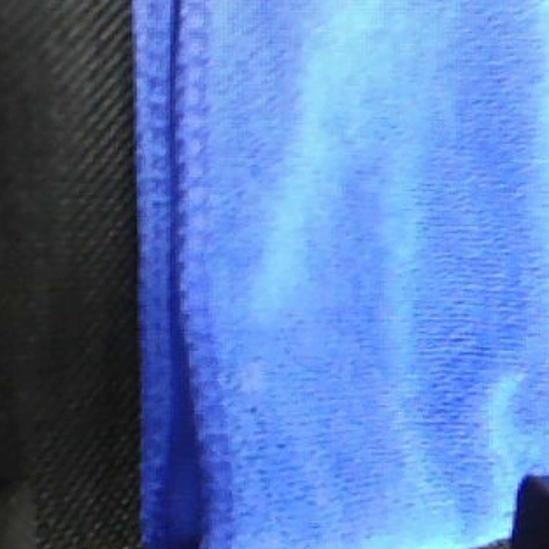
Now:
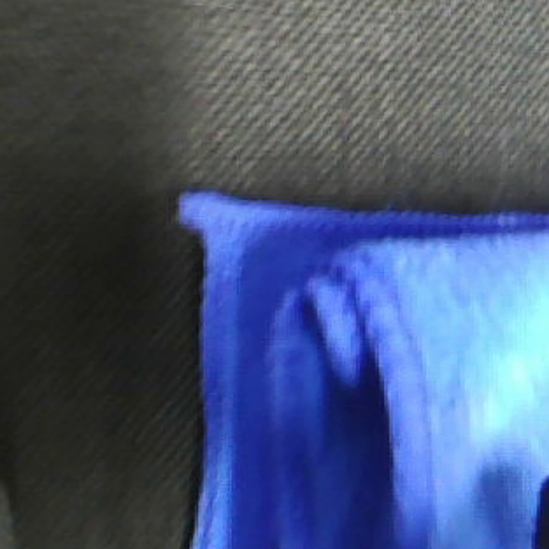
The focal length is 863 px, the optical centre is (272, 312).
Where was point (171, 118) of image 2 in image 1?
out of view
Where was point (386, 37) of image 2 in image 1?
out of view
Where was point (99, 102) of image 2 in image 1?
out of view
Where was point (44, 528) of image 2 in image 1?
out of view
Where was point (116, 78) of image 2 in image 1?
out of view
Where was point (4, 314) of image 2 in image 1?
out of view
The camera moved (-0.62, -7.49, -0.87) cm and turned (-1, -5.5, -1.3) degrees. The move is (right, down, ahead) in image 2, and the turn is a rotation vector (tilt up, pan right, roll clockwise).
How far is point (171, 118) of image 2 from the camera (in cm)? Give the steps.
Same point in image 1: out of view, so can't triangulate
Depth ≈ 13.3 cm
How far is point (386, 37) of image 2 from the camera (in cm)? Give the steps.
Same point in image 1: out of view, so can't triangulate
Depth ≈ 14.6 cm
